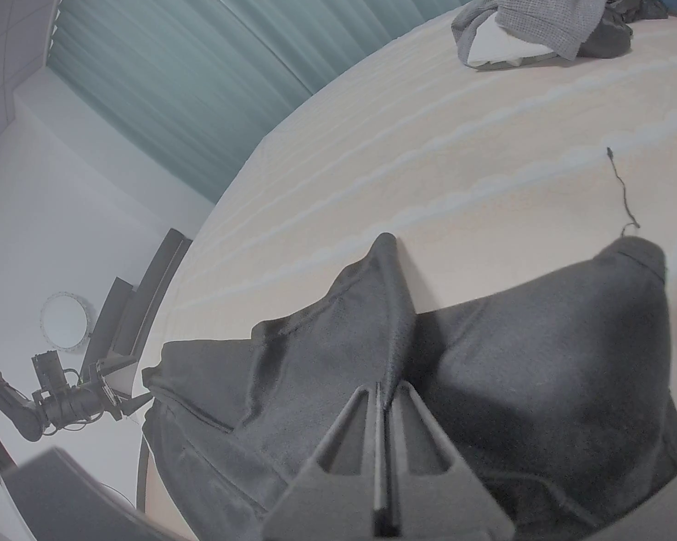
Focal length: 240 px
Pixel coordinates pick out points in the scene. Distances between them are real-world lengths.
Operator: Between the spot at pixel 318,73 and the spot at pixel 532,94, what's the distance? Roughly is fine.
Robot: 141 centimetres.
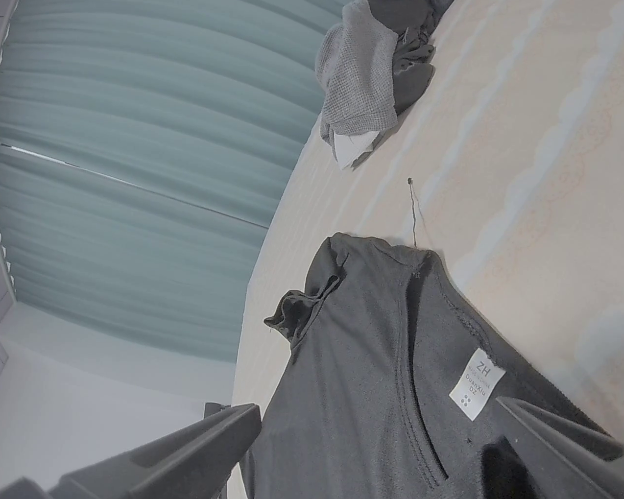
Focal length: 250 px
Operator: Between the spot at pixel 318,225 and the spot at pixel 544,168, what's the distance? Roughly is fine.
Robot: 38 centimetres.
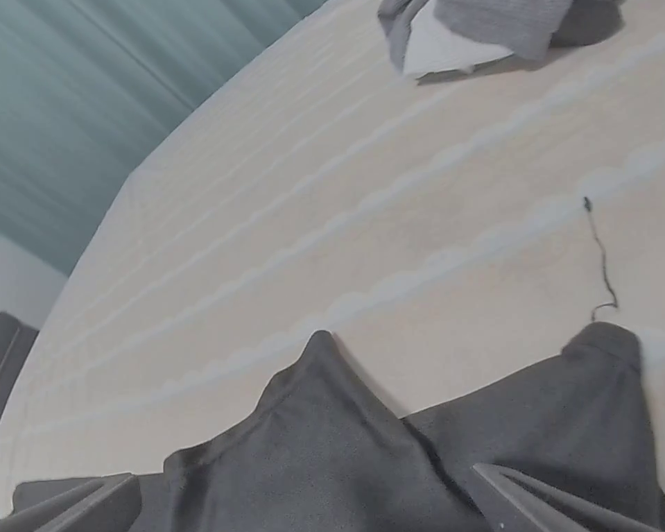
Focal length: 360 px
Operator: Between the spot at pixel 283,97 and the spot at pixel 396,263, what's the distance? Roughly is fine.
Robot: 47 centimetres.
